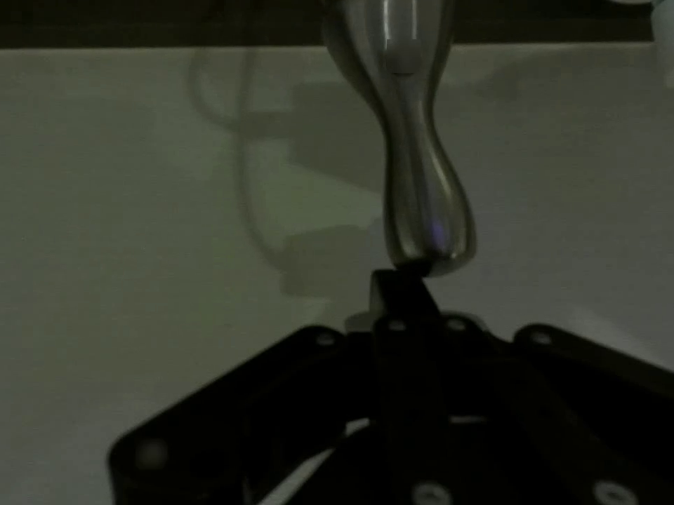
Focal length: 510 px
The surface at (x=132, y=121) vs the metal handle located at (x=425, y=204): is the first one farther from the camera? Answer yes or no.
yes
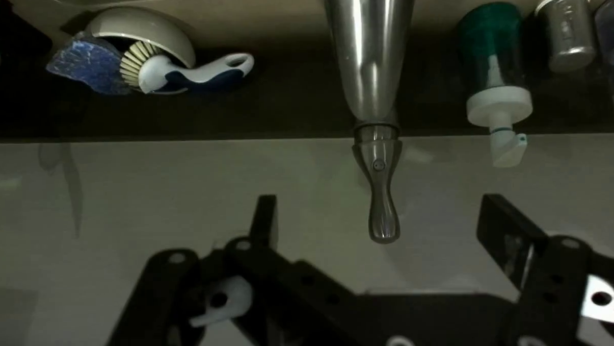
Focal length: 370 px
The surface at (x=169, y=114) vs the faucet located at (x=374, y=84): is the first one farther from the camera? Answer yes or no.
yes
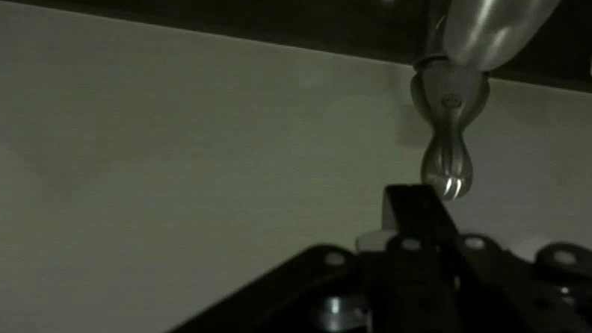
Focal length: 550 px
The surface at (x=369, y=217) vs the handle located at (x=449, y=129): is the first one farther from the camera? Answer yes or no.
yes
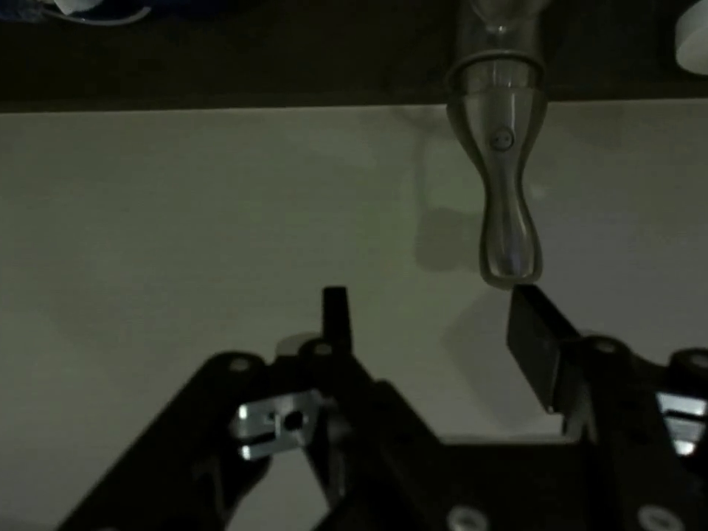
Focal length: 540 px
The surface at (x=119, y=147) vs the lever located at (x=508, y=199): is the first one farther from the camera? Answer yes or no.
yes
